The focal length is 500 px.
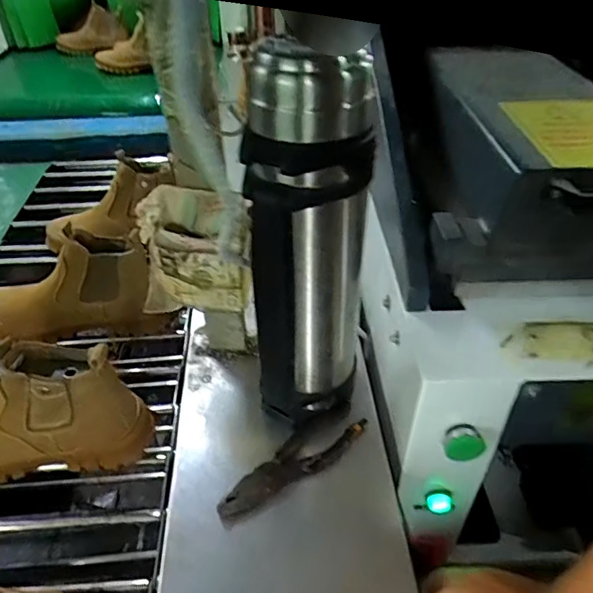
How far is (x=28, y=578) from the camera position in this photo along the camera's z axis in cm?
85.6

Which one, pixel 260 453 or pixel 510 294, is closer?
pixel 510 294

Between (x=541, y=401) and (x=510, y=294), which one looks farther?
(x=510, y=294)

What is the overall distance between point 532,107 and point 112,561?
91.0 cm

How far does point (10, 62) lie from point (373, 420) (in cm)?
212.0

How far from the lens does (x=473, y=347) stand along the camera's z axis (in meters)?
0.49

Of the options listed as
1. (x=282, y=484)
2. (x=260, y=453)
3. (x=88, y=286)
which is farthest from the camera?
(x=88, y=286)

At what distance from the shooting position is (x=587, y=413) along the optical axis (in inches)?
19.43

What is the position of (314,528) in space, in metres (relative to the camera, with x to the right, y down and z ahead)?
(0.019, 0.241, 0.519)

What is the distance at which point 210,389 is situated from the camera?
64.3 centimetres

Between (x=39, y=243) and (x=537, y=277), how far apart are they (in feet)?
2.93

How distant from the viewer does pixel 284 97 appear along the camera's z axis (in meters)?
0.37

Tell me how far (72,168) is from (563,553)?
1.32 metres

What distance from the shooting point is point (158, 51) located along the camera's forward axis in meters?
0.45

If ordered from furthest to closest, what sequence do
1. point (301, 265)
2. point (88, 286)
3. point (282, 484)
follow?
point (88, 286)
point (282, 484)
point (301, 265)

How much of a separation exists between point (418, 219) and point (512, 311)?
14.9 cm

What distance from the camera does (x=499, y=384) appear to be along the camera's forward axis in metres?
0.47

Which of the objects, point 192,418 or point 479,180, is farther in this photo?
point 192,418

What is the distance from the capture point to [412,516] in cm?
63.3

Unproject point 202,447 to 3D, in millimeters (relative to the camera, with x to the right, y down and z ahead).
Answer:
(-109, 174, 576)

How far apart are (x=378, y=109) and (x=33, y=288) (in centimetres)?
53.4

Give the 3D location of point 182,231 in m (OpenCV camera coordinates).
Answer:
(-0.121, -0.070, 0.533)

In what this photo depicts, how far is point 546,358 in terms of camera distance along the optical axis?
1.601ft
